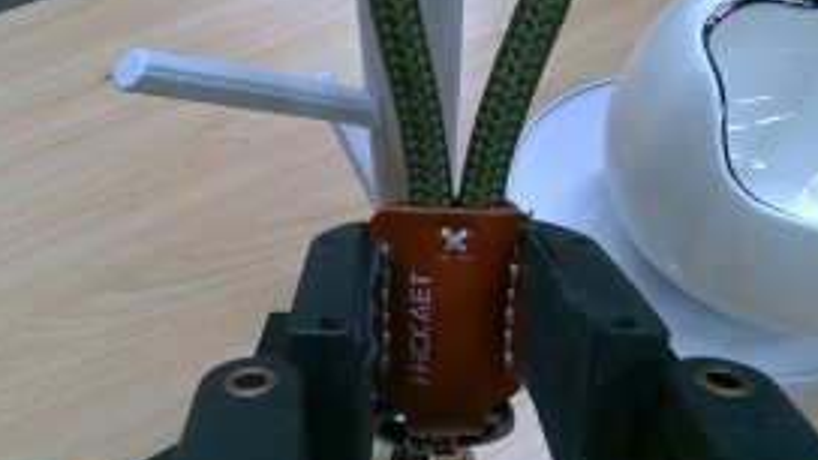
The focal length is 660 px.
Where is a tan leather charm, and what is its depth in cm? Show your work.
Pixel: (449, 278)
Opposite edges: (448, 208), (448, 434)
Size in pixels = 434 - 208 = 226 px
Actual size ≈ 3.5 cm
Depth = focal length · actual size / size in pixels = 660 · 3.5 / 226 = 10.2 cm
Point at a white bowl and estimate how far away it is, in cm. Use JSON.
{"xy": [813, 145], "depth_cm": 25.8}
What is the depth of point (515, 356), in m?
0.101
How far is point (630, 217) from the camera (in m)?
0.226
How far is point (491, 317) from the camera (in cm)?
10.0
